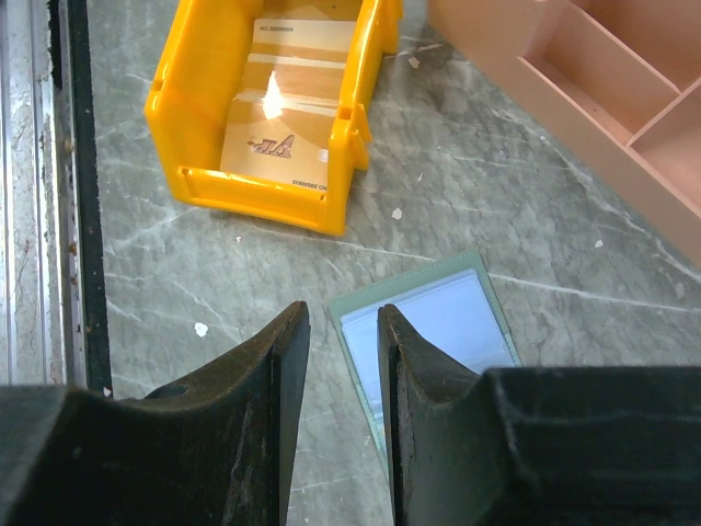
What is the remaining forward travel for the fingers to reach the yellow bin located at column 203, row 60? Use m.
Answer: 0.183
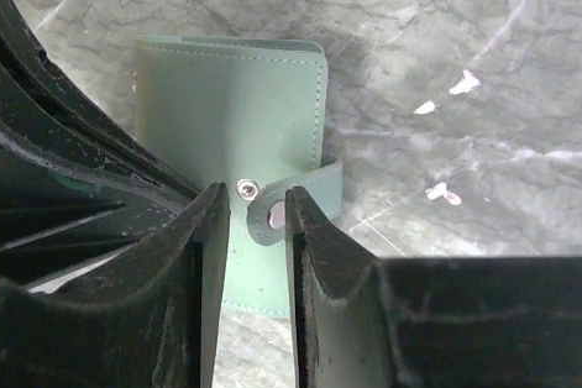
What is the remaining forward travel for the fingers to reach the card holder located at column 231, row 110? Use m.
Answer: 0.035
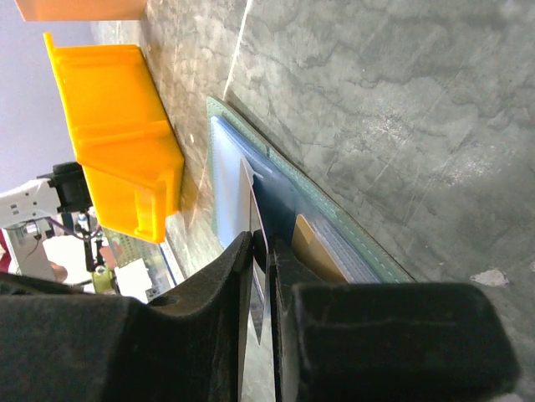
What is the remaining forward travel for the fingers to reach the yellow bin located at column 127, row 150? Use m.
Answer: 0.114
